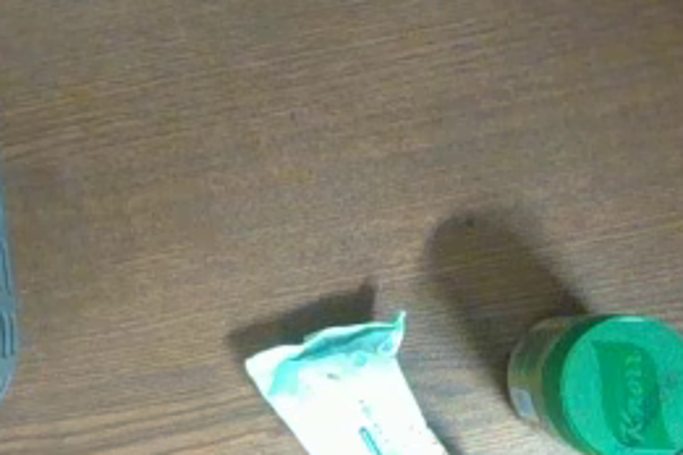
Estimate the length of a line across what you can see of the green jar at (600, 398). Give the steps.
Real size ≈ 6.4 cm
Endpoints: (576, 448), (642, 317)
Size in the image = √((642 - 576)² + (448 - 317)²) = 147 px
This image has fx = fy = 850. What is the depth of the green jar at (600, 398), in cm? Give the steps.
Distance = focal length × real size / size in the image = 850 × 6.4 / 147 = 37.0 cm
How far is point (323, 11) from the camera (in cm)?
49.1
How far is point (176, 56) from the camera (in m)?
0.487
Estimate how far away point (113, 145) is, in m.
0.477
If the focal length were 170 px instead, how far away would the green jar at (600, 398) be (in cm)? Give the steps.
Distance = focal length × real size / size in the image = 170 × 6.4 / 147 = 7.4 cm
